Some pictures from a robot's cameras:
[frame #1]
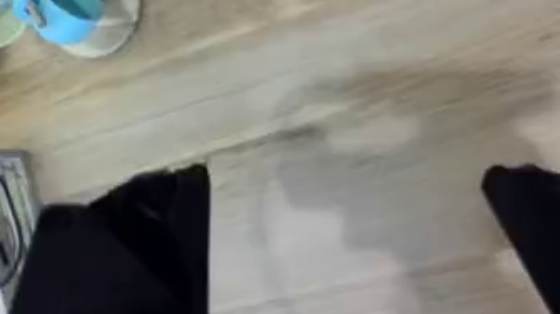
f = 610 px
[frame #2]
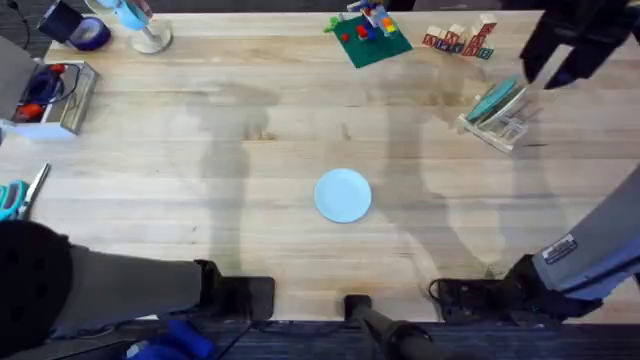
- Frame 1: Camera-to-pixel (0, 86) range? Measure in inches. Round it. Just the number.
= 23
